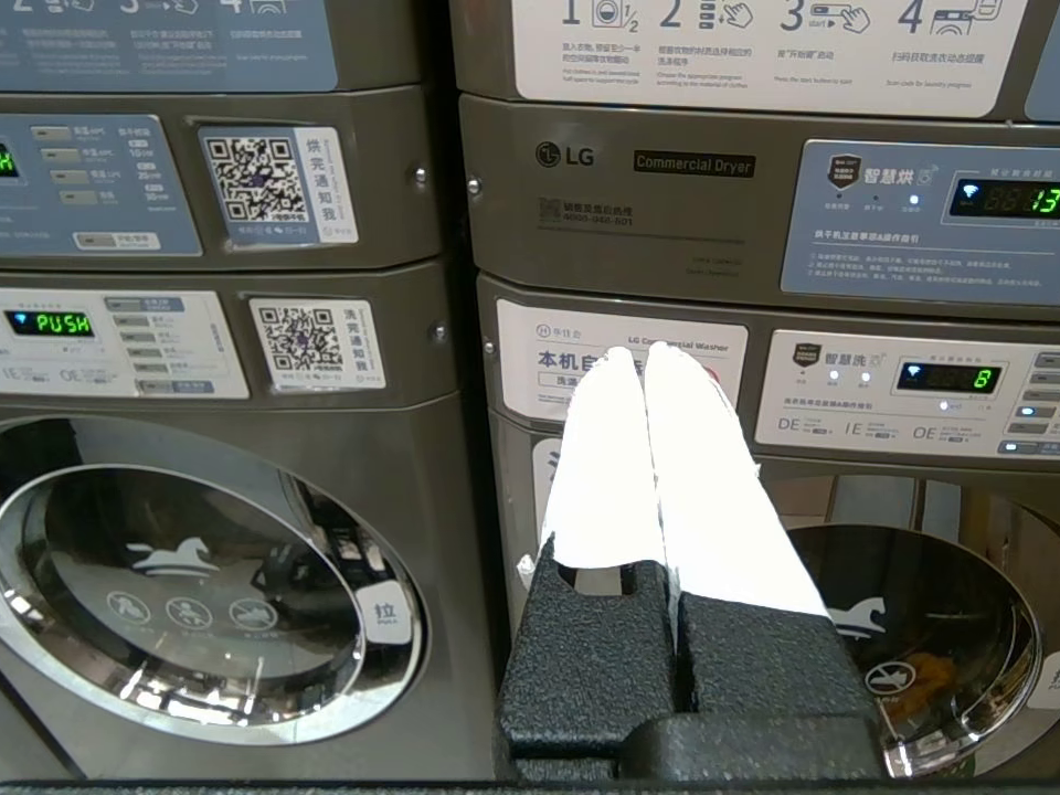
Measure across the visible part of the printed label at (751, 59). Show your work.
Real size ≈ 28.6 cm
Edges: (515, 59), (1008, 59)
Size in pixels = 1008 - 515 = 493 px
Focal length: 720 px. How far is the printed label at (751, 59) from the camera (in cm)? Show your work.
Distance from the camera = focal length * real size / size in pixels = 720 * 28.6 / 493 = 41.8 cm
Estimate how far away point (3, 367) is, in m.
0.62
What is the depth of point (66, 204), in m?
0.53
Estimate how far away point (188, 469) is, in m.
0.69
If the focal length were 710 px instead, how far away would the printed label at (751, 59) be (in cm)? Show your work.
Distance from the camera = focal length * real size / size in pixels = 710 * 28.6 / 493 = 41.2 cm
